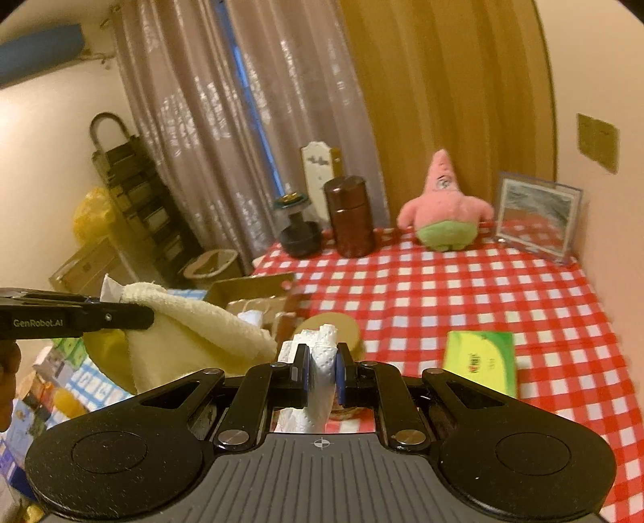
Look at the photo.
Measured end to end, the brown canister @ (347, 198) is approximately 20.9 centimeters.
Depth-wise, of the brown canister @ (347, 198) and the towel @ (323, 338), the nearer is the towel.
Measured across, the brown canister @ (347, 198) comes to 10.3 centimeters.
By my estimate, the pink starfish plush is 63.7 centimeters from the camera.
